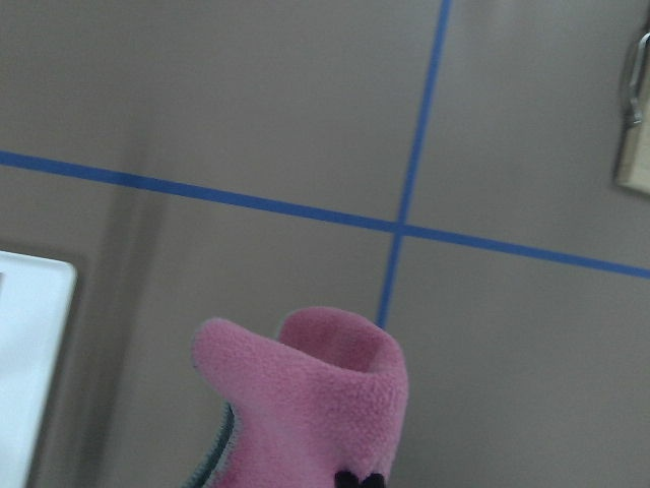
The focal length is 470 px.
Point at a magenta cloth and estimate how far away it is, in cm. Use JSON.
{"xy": [317, 395], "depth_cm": 15.4}
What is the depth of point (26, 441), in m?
0.365
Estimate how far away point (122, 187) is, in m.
0.370
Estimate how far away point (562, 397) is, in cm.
50.9
